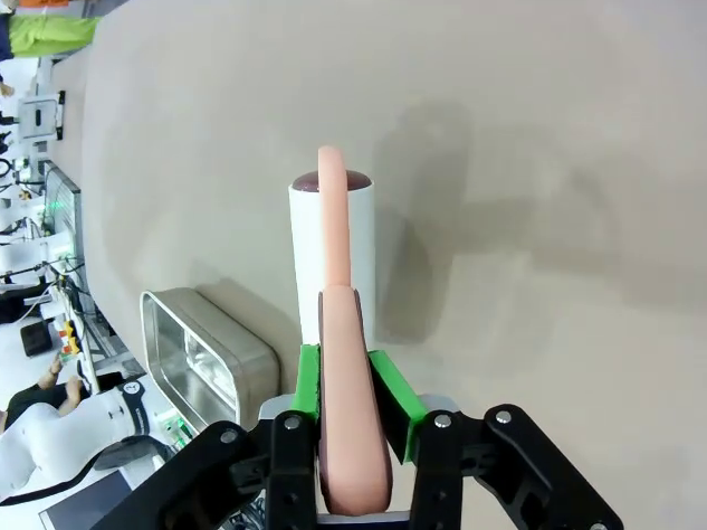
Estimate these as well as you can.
camera-to-spot at x=311, y=441 distance: 0.098 m
the roller at pixel x=333, y=254 → the spot at x=144, y=275 length: 0.452 m
the table at pixel x=522, y=164 depth value: 0.194 m
range to the roller at pixel x=333, y=254: 0.168 m
more distant: the spot at x=583, y=62 or the spot at x=144, y=275: the spot at x=144, y=275
the spot at x=297, y=210 distance from viewpoint: 0.191 m
